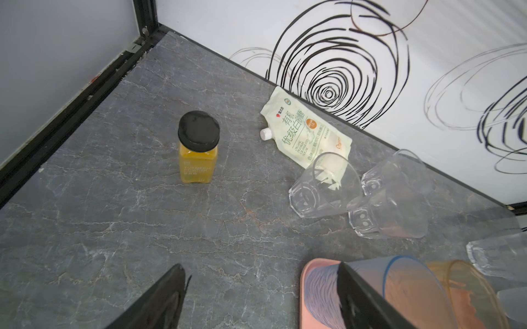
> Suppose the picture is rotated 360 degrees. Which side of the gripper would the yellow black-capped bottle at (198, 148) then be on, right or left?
Left.
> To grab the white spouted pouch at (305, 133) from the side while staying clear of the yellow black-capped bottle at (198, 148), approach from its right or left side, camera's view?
Right.
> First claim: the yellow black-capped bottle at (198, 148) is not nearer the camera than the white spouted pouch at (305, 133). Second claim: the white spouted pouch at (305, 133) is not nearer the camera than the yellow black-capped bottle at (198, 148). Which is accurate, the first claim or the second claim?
The second claim.
